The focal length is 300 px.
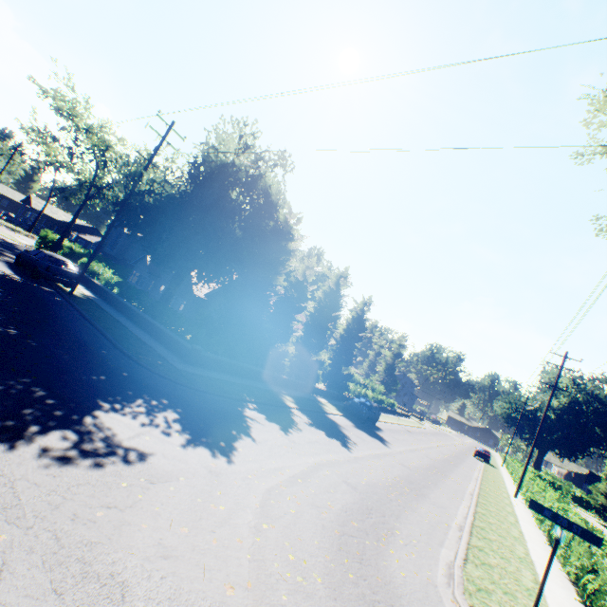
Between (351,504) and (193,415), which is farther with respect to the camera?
(193,415)

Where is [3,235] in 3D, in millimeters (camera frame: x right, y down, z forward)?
(-29765, -6724, 30094)

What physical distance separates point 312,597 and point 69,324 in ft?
40.9

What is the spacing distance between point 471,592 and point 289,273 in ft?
71.1

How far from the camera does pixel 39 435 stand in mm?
5023

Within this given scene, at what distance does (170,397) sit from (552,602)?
11.9m

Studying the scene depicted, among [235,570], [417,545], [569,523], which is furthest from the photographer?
[417,545]

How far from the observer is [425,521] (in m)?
9.64

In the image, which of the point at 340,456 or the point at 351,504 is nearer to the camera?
the point at 351,504

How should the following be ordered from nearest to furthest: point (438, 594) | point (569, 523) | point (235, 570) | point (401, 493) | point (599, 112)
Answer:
point (235, 570) < point (569, 523) < point (438, 594) < point (401, 493) < point (599, 112)

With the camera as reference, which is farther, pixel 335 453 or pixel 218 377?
pixel 218 377

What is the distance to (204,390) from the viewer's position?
38.1ft

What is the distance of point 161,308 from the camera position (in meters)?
18.2

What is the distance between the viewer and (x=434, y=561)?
7.32m

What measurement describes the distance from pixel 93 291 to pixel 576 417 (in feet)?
260

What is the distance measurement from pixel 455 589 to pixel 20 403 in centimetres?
941

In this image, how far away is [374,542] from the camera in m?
6.77

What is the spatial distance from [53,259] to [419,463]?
25.0m

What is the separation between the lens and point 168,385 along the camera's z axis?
10438 millimetres

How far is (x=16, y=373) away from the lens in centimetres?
656

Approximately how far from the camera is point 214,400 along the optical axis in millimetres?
11258

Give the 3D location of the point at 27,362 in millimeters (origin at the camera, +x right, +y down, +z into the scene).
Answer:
(-6585, 1417, 7254)

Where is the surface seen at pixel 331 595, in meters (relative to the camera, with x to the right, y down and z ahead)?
(0.43, 4.48, 4.66)
